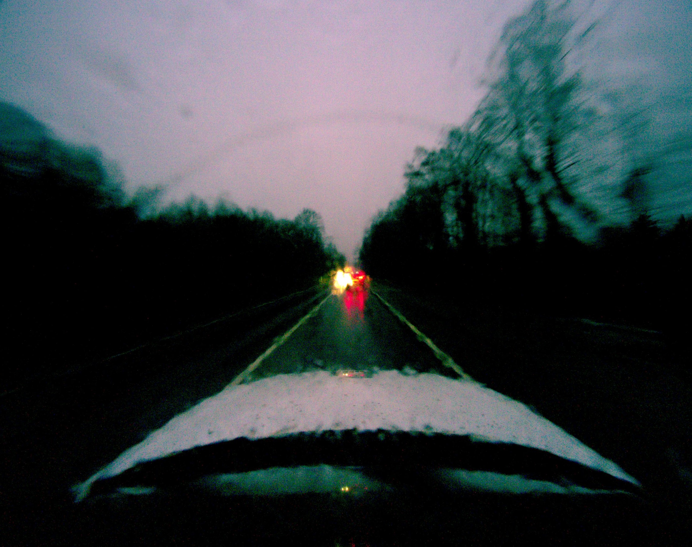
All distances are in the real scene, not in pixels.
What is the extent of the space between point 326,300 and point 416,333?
870 centimetres

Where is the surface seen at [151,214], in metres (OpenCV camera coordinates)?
(-17.04, -4.86, 22.13)

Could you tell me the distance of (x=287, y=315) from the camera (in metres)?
10.0

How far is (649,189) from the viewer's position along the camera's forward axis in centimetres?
1381

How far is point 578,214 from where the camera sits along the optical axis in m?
12.5

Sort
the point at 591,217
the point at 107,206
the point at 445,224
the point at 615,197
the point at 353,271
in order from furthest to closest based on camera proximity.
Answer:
the point at 445,224 → the point at 353,271 → the point at 107,206 → the point at 615,197 → the point at 591,217

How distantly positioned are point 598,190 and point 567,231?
321 centimetres

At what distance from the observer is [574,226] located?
12.3 metres

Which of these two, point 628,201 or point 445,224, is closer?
point 628,201

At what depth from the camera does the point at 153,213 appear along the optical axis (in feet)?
72.1

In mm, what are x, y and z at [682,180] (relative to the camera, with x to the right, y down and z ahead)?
(16667, -4548, 13015)

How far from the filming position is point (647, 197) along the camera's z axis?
13737 mm

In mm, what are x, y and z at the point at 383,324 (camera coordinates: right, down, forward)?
(978, 1527, 7663)

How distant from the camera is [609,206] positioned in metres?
12.9

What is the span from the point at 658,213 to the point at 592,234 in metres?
2.82

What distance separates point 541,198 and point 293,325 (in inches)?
563

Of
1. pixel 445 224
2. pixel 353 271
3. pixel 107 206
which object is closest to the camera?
pixel 107 206

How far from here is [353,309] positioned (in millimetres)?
23866

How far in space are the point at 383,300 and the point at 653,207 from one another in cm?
1541

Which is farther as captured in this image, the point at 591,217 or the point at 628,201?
the point at 628,201

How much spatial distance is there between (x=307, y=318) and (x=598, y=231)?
577 inches

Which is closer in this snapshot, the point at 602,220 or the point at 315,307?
the point at 315,307

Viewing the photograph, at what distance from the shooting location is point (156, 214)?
2224 centimetres
